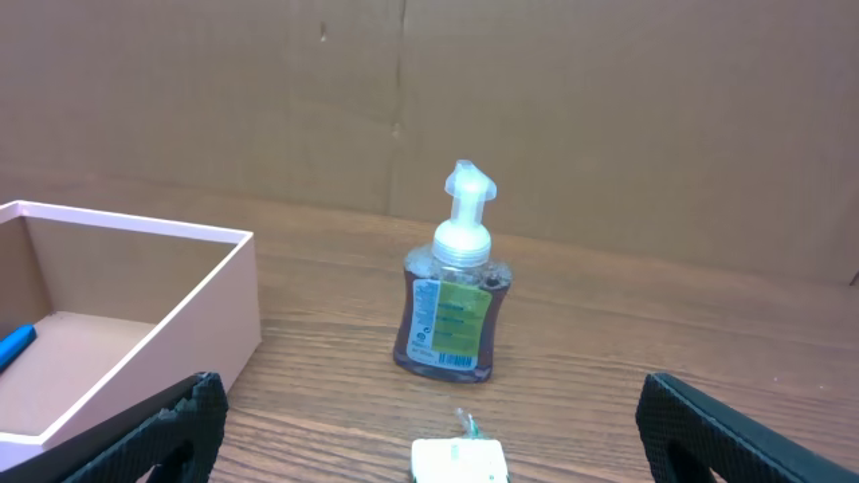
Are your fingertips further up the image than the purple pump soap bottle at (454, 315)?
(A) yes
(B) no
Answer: (B) no
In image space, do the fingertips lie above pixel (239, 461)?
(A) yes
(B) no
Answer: (A) yes
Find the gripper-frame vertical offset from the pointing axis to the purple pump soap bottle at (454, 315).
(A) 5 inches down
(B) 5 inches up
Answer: (A) 5 inches down
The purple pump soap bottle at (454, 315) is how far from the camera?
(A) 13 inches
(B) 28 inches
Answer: (A) 13 inches
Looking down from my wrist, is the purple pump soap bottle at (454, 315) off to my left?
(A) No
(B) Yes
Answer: (A) No
